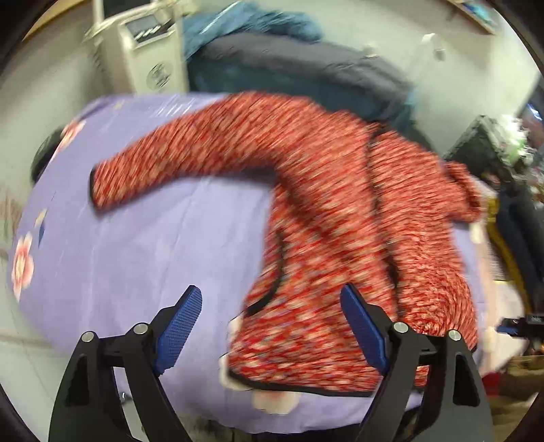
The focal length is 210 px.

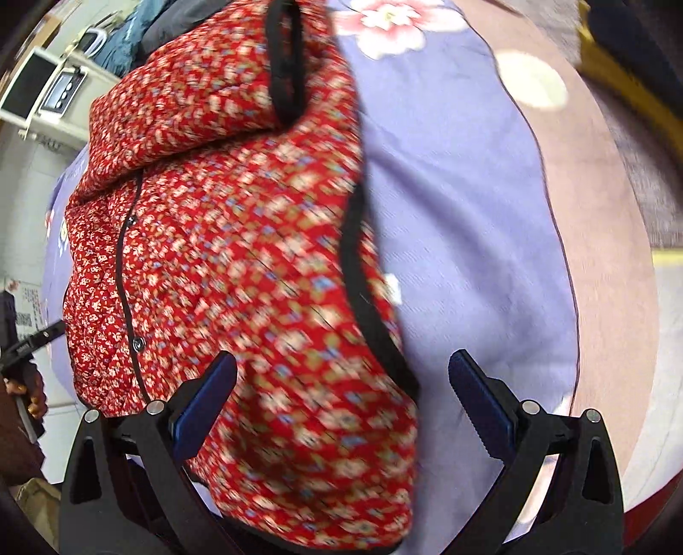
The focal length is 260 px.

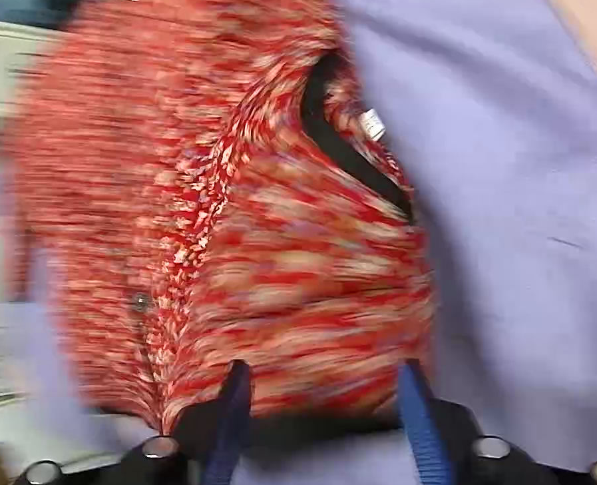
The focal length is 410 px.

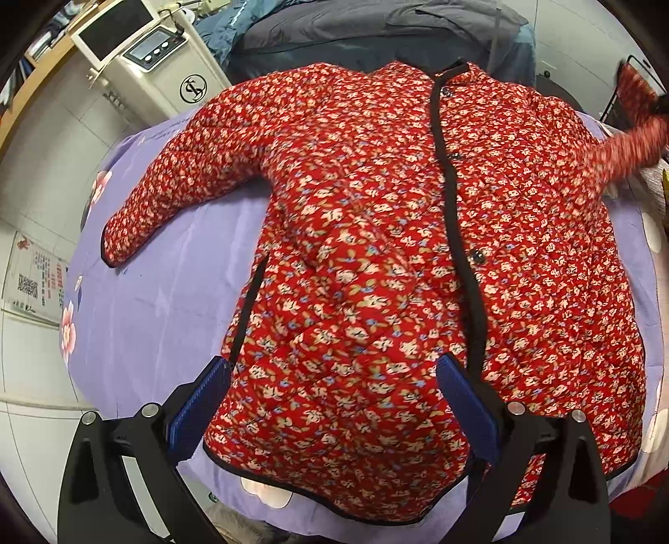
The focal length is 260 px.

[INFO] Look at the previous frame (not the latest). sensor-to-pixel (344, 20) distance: 21.2 centimetres.
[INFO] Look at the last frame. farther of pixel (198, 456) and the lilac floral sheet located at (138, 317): The lilac floral sheet located at (138, 317).
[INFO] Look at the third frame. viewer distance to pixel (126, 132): 31.0 centimetres.
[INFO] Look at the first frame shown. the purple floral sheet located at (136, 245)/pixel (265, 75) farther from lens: Pixel (265, 75).
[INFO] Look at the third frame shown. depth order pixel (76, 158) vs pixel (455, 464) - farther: Pixel (76, 158).
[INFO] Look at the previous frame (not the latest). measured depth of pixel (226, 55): 25.5 centimetres.
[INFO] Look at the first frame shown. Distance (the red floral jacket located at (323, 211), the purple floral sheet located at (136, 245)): 27.1 centimetres.
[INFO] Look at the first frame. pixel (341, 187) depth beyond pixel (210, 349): 6.4 centimetres.
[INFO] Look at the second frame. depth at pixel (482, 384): 8.1 centimetres.
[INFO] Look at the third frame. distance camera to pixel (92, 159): 33.3 centimetres.
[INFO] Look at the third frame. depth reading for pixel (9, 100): 111.2 centimetres.
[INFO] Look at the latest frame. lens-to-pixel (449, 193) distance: 20.8 centimetres.
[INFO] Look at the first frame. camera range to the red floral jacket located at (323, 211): 26.3 centimetres.
